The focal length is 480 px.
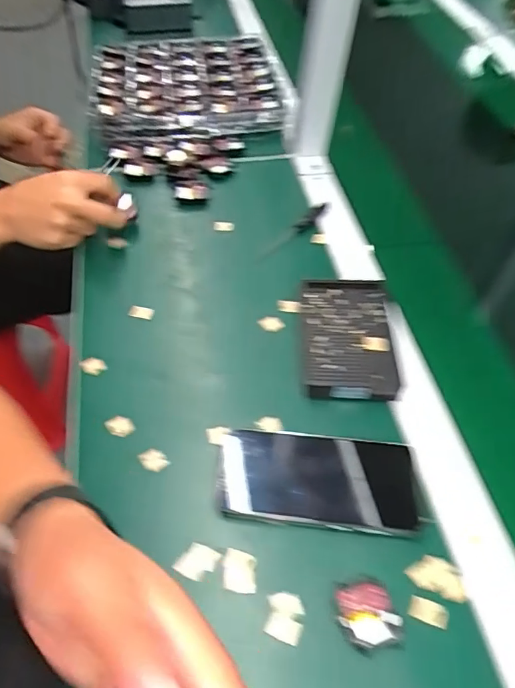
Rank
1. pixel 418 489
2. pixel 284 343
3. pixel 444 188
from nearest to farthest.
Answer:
1. pixel 418 489
2. pixel 284 343
3. pixel 444 188

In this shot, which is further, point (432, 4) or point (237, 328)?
point (432, 4)

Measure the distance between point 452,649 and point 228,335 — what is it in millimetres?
326

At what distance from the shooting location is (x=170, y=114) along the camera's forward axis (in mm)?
706

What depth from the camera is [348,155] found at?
76.5 centimetres

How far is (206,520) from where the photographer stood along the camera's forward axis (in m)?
0.386

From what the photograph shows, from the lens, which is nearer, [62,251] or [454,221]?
[62,251]

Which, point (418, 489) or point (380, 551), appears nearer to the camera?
point (380, 551)

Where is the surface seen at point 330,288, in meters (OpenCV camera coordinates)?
(0.076, -0.058, 0.532)

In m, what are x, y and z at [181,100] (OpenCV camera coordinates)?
(-0.115, -0.355, 0.726)

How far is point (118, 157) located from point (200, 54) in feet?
0.884

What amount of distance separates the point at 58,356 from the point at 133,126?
807 mm

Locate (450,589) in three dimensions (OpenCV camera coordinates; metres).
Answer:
(0.142, 0.183, 0.367)

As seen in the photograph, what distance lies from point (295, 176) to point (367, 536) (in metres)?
0.487

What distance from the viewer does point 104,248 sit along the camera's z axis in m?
0.582

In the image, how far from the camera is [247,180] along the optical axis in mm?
683

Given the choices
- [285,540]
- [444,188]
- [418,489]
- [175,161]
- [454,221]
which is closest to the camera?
[285,540]

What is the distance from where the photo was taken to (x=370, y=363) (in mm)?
477

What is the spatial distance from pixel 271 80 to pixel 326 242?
0.332 meters

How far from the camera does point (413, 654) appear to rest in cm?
33.7

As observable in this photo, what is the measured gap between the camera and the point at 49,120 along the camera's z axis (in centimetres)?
71.4

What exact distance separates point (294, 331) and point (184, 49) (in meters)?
0.587

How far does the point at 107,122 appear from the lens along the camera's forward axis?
69.4 centimetres
